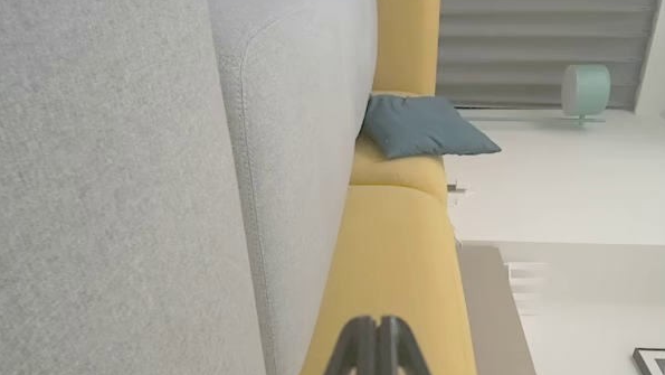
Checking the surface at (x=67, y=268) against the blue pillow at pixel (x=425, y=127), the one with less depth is the surface at (x=67, y=268).
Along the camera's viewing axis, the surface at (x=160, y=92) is 11.8 in out.
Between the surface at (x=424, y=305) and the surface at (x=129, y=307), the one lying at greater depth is the surface at (x=424, y=305).
